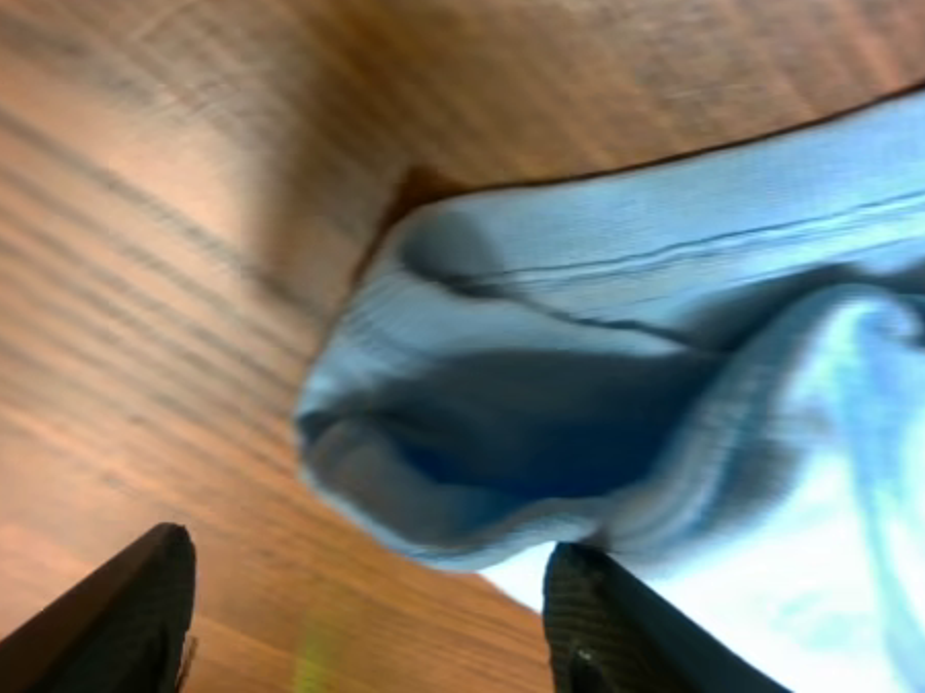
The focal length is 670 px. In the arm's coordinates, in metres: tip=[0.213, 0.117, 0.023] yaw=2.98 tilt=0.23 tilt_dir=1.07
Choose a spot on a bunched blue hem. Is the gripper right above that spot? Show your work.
Bunched blue hem: pixel (537, 406)
Spot straight below the gripper: (382, 424)
Error right in the picture ≈ 0.026 m
Error up in the picture ≈ 0.005 m
Picture right, in the arm's axes = (cos(yaw), sin(yaw)) = (cos(2.98), sin(2.98)) = (-0.987, 0.161)
Picture up, in the arm's axes = (-sin(yaw), cos(yaw)) = (-0.161, -0.987)
Move = error right * picture right + error up * picture up = 0.026 * (-0.987, 0.161) + 0.005 * (-0.161, -0.987) = (-0.026, -0.001) m
Target = tip + move = (0.213, 0.117) + (-0.026, -0.001) = (0.187, 0.116) m
Length of the move = sqrt((-0.026)^2 + (-0.001)^2) = 0.026 m
Lined up (within 0.02 m)? 0.026 >= 0.02, so no
